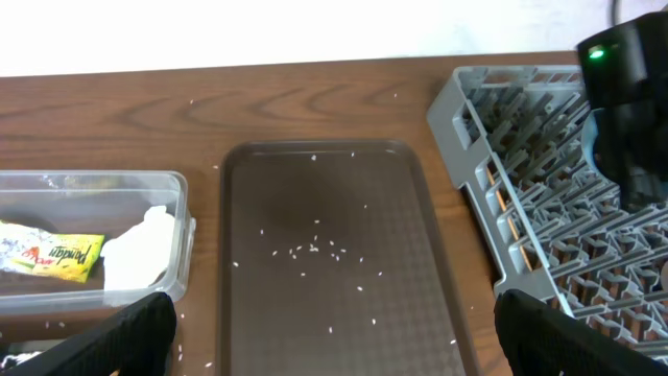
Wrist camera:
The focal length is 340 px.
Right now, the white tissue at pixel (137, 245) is 37.8 cm from the gripper tips.
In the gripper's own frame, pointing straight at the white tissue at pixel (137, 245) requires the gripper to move down.
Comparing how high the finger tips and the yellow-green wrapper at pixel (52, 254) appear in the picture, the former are lower.
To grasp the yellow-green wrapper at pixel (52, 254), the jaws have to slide left.
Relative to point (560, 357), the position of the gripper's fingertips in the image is higher.
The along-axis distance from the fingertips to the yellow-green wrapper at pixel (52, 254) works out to 24.5 cm.
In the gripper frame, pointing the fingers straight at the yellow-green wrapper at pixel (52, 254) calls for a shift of 33.0 cm to the left and 16.8 cm down.
